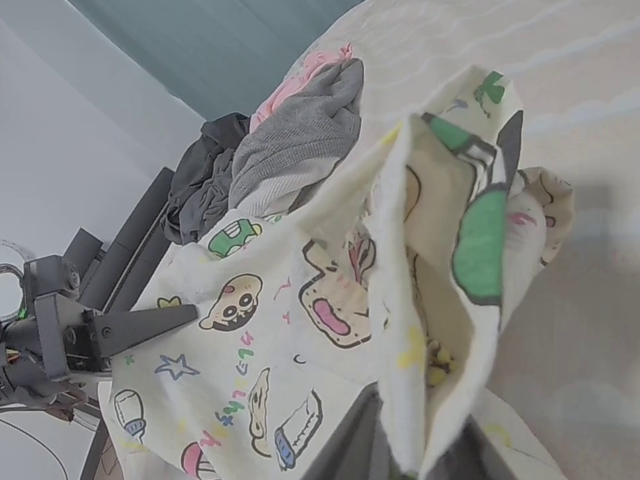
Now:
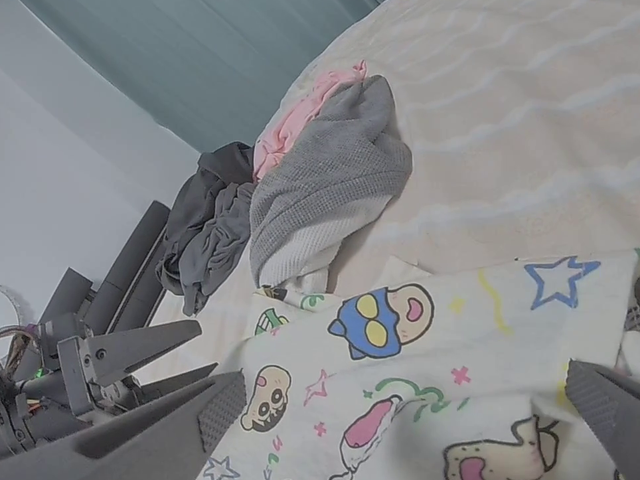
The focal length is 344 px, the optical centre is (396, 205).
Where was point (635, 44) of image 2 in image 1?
[532, 37]
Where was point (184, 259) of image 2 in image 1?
[184, 212]
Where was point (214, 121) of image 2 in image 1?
[224, 94]
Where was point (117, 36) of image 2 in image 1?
[133, 9]
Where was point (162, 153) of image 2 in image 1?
[175, 123]
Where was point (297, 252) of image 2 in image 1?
[261, 197]
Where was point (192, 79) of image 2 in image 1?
[203, 52]
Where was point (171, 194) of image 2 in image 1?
[177, 158]
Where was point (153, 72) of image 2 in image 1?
[166, 44]
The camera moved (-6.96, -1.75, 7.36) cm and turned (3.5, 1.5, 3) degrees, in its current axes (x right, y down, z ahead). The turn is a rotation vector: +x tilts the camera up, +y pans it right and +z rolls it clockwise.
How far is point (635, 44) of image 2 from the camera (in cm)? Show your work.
In image 1: (532, 37)
Lens distortion: too large to triangulate
Estimated depth: about 20.2 cm
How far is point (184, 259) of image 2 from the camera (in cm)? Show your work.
In image 1: (184, 212)
Lens distortion: too large to triangulate
Estimated depth: about 47.4 cm
